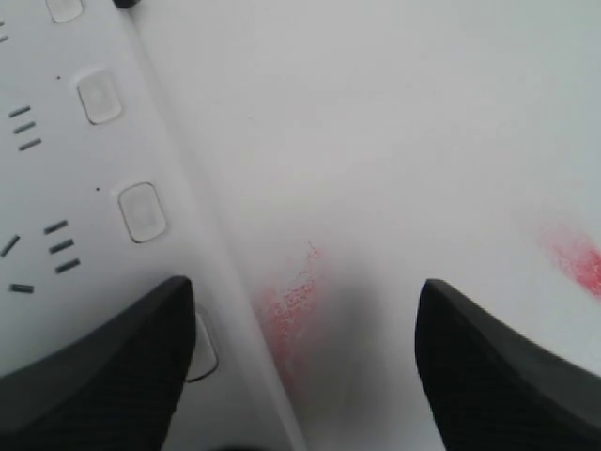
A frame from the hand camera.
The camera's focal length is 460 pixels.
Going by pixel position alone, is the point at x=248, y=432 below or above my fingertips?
Below.
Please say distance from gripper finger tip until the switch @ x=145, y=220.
Around 60 mm.
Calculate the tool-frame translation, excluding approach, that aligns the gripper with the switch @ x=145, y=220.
48 mm left and 21 mm up.
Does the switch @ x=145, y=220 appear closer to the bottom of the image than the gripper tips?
No.
